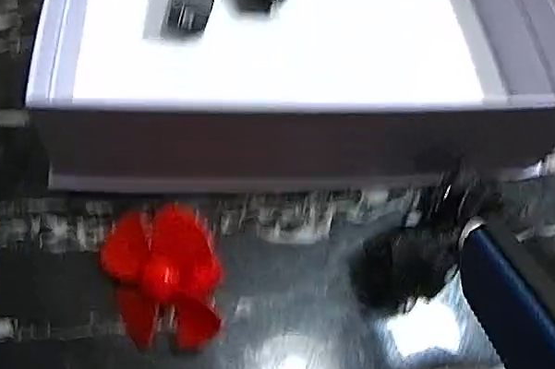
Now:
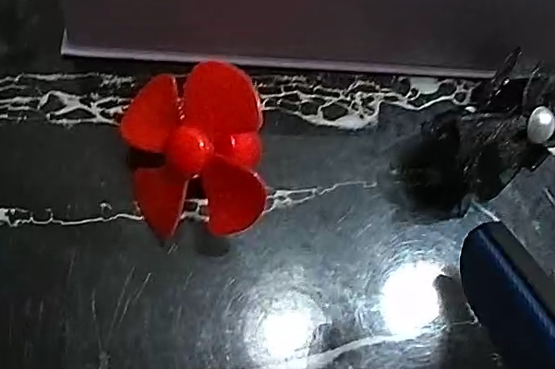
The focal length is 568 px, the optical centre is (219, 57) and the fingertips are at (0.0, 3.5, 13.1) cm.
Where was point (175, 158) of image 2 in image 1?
[147, 289]
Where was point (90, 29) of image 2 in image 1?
[72, 166]
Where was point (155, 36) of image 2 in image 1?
[130, 169]
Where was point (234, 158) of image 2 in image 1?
[194, 290]
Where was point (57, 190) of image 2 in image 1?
[52, 304]
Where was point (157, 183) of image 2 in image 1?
[134, 303]
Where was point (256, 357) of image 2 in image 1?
out of view
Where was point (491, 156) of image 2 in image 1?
[428, 267]
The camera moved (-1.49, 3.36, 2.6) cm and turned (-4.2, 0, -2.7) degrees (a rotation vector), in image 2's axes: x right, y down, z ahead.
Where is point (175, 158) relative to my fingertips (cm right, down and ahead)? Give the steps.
Match in image 1: (147, 289)
Lens distortion: too large to triangulate
Depth by eye ~ 15.6 cm
Right of the camera = (x - centre x) * depth / focal length = (175 - 219) * 15.6 / 568 = -1.2 cm
Down from the camera = (y - centre y) * depth / focal length = (158 - 57) * 15.6 / 568 = 2.8 cm
From the fingertips = (right, down, depth) - fingertips = (-1.2, 2.8, 15.6) - (0.0, 3.5, 13.1) = (-1.2, -0.7, 2.5) cm
Would the fingertips close on that exact spot? no
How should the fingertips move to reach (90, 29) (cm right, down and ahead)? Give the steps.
Match in image 1: (72, 166)
Lens distortion: small
Corrected for the turn = (72, 166) rotated by (4.2, 0, 2.7) degrees = (70, 116)
Parallax in y = 116 - 29 = 87 px
Pixels from centre = 116 - 57 = 59 px
Depth = (focal length * move down - pixels from centre * move ahead) / parallax = (568 * 3.36 - 59 * 2.6) / 87 = (1908.48 - 153.4) / 87 = 1755.08 / 87 = 20.2 cm
Right of the camera = (x - centre x) * depth / focal length = (90 - 219) * 20.2 / 568 = -4.6 cm
Down from the camera = (y - centre y) * depth / focal length = (29 - 57) * 20.2 / 568 = -1.0 cm
From the fingertips = (right, down, depth) - fingertips = (-4.6, -1.0, 20.2) - (0.0, 3.5, 13.1) = (-4.6, -4.5, 7.1) cm
Would the fingertips close on that exact spot? no
